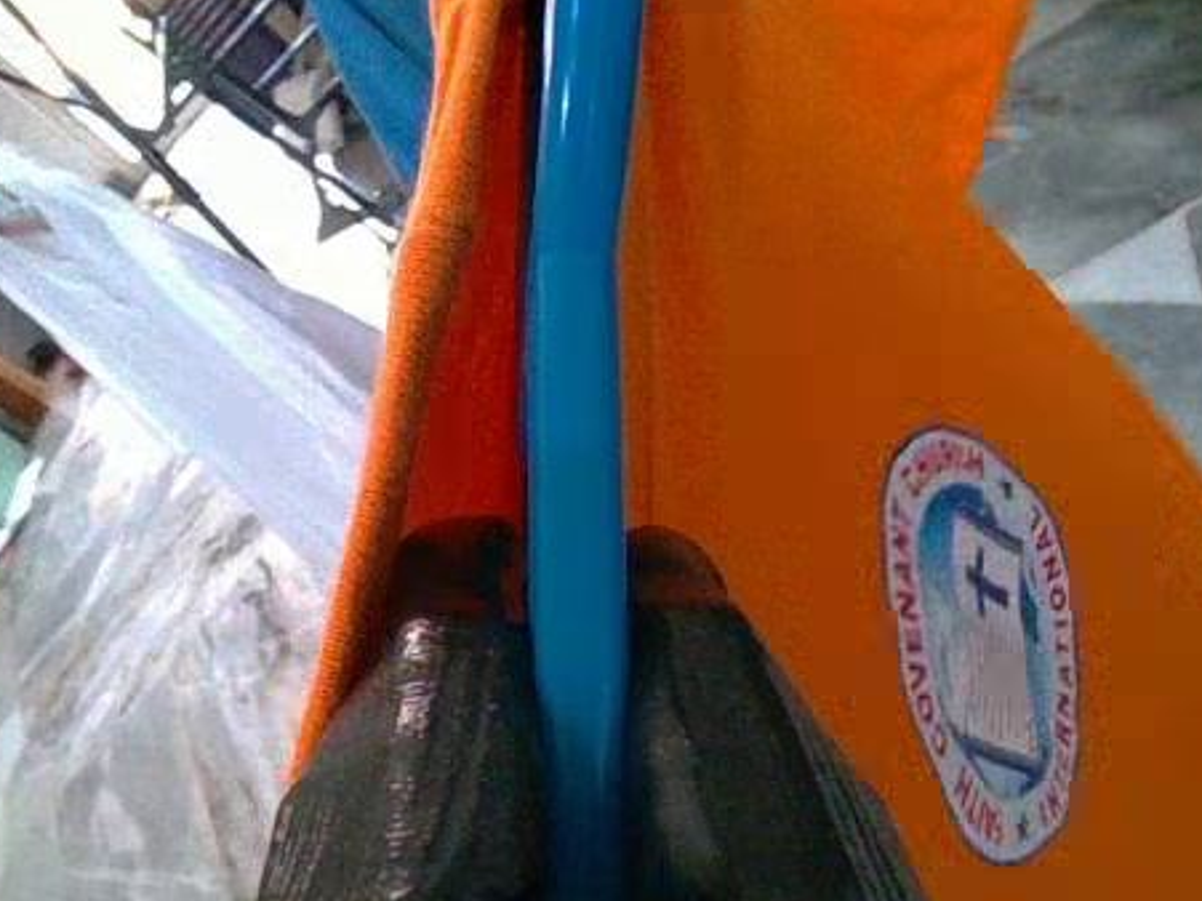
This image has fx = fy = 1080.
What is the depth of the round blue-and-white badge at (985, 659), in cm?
16.6
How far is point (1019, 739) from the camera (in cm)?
16.6
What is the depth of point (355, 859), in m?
0.059
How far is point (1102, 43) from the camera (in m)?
0.997
